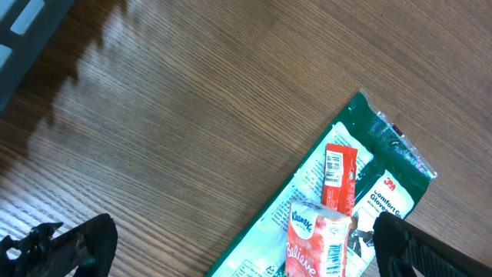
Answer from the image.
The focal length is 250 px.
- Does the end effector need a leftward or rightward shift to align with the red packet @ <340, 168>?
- Easy: right.
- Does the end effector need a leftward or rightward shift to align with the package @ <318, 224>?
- Easy: right.
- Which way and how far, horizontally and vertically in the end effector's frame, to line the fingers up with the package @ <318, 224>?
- Shift 5.5 cm right and 6.9 cm down.
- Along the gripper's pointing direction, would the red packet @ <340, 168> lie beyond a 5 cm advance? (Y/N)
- Y
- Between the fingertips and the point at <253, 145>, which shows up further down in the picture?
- The fingertips are further down in the picture.
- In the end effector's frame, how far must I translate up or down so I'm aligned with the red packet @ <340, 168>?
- You'd move 5.3 cm down.
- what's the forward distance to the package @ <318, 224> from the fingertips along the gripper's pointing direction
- Approx. 7.1 cm.
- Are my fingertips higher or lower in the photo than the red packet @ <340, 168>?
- In the photo, the fingertips appear lower than the red packet @ <340, 168>.
